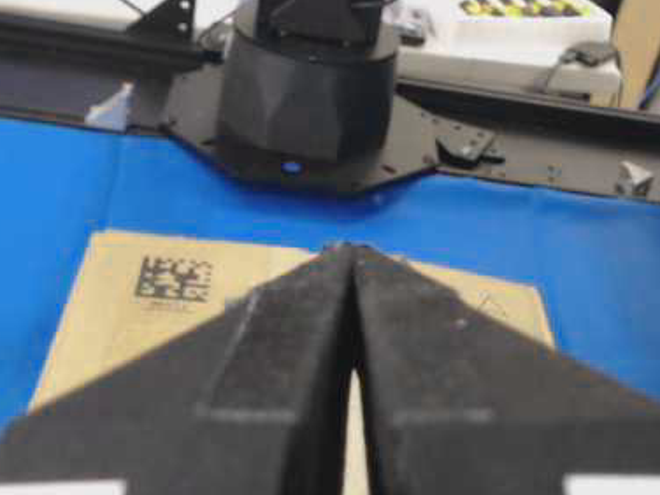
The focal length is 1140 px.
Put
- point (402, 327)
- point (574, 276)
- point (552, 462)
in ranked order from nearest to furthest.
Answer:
point (552, 462) → point (402, 327) → point (574, 276)

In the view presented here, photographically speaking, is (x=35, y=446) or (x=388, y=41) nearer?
(x=35, y=446)

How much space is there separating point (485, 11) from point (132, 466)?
118.9 centimetres

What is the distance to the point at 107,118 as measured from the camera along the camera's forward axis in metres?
0.81

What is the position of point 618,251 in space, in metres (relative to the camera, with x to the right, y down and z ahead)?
(0.200, 0.003, 0.784)

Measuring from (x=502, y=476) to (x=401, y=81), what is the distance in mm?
908

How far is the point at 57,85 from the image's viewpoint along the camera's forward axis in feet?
2.93

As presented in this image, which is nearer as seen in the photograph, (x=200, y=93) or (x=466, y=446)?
(x=466, y=446)

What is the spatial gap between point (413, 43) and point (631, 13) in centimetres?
186.1

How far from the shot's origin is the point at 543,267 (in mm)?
753

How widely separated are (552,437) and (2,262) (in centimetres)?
62.4

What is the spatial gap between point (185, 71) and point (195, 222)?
0.24 meters

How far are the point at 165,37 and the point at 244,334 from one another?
2.898 ft

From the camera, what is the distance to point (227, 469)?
0.07 metres

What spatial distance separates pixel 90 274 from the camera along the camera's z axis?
0.48m

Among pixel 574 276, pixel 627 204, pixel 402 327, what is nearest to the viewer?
pixel 402 327

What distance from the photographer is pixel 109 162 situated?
2.567 ft

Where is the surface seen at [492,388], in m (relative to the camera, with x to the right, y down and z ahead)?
(0.012, 0.011, 0.085)

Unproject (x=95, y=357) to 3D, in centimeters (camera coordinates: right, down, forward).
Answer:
(-8.8, 4.1, 43.1)

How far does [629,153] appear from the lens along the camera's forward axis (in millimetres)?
944

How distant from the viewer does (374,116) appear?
0.79 m

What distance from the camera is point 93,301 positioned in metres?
0.46

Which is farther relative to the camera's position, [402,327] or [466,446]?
[402,327]
